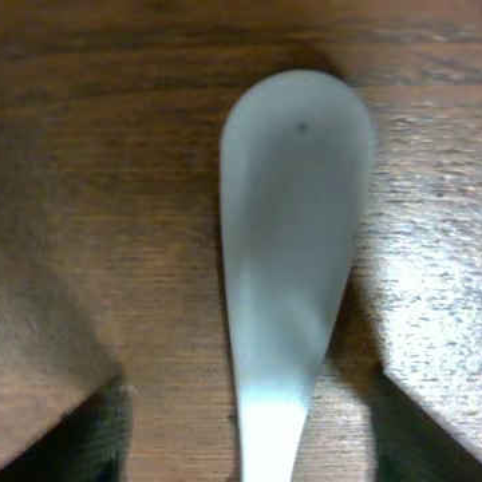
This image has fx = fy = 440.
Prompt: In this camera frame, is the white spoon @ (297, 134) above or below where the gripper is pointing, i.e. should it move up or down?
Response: up

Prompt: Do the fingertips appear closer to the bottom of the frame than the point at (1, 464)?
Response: no

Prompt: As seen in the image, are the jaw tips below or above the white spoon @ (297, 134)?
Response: below

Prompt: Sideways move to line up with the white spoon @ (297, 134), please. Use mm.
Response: 9 right

